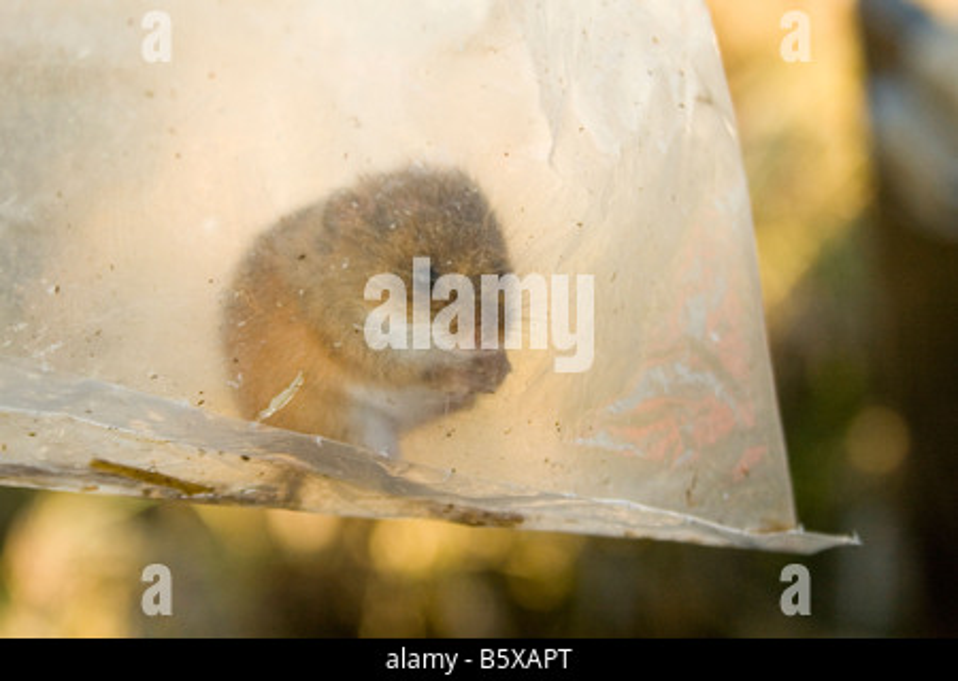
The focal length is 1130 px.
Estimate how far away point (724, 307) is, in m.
0.17
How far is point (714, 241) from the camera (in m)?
0.17
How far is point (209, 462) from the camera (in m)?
0.16
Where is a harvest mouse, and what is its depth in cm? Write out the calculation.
Location: (333, 309)
Edges: (260, 420), (473, 184)
Apparent span = √((473 - 260)² + (420 - 184)²) = 318 px
Actual span ≈ 4.3 cm
Depth = focal length × actual span / apparent span = 1130 × 4.3 / 318 = 15.3 cm
